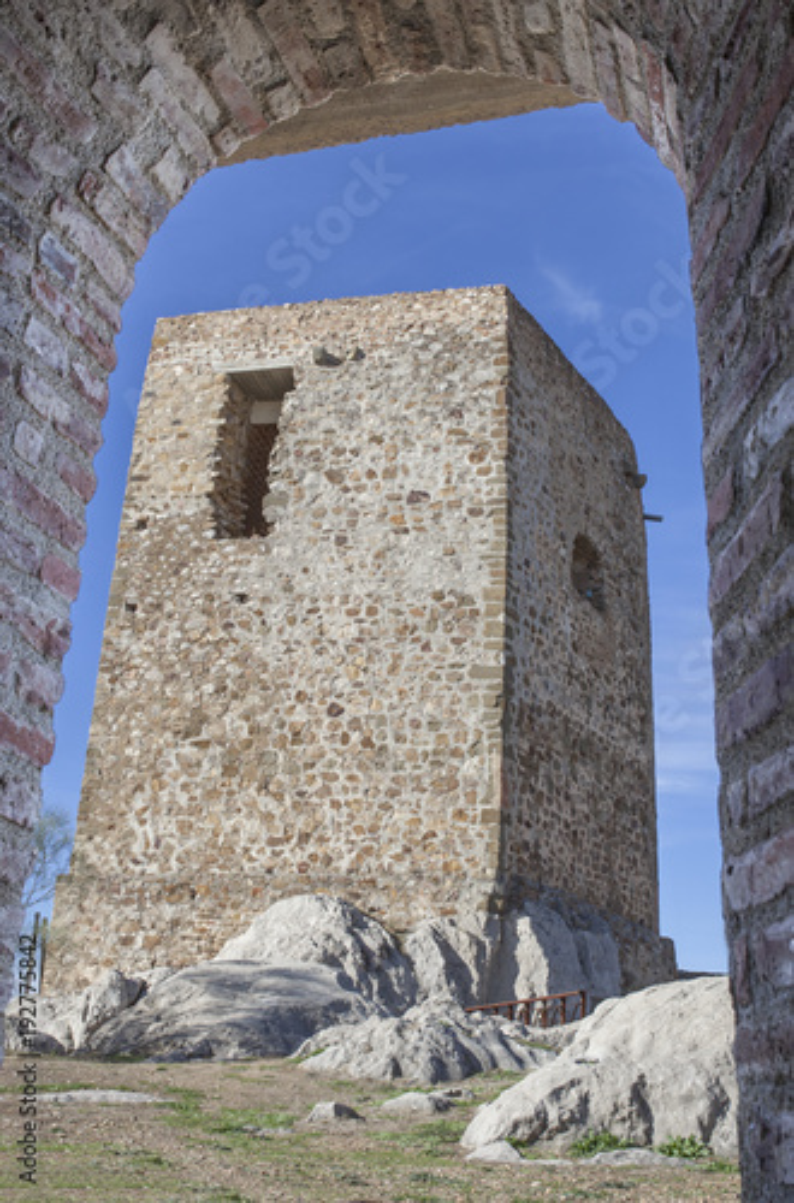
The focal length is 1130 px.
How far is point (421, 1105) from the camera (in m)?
5.746
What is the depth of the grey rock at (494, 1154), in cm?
455.5
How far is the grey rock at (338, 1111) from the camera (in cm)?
548.0
